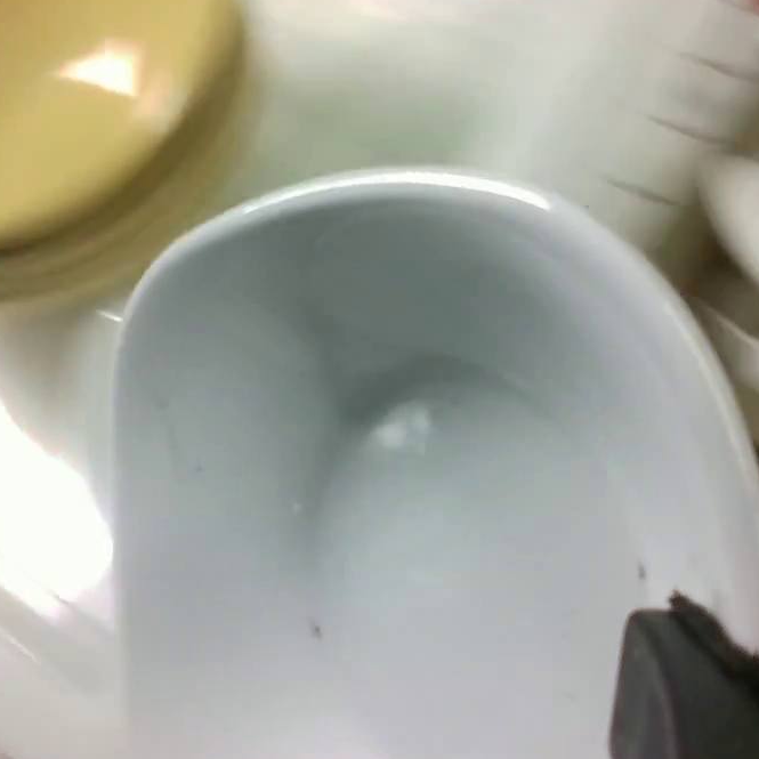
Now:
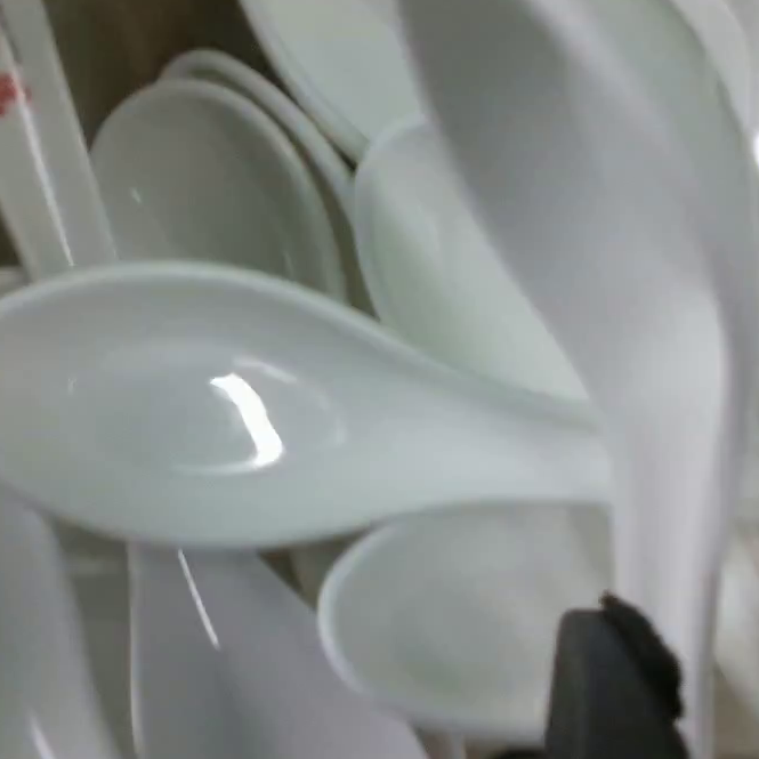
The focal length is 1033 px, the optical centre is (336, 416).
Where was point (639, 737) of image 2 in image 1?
on the gripper
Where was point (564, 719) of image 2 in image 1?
on the gripper
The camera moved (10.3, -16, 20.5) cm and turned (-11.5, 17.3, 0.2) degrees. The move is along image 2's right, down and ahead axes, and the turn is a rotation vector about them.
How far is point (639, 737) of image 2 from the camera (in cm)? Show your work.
Same point in image 1: it moves with the camera, so can't triangulate
Depth ≈ 8.8 cm
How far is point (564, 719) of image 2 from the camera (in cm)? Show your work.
Same point in image 1: it moves with the camera, so can't triangulate
Depth ≈ 9.5 cm
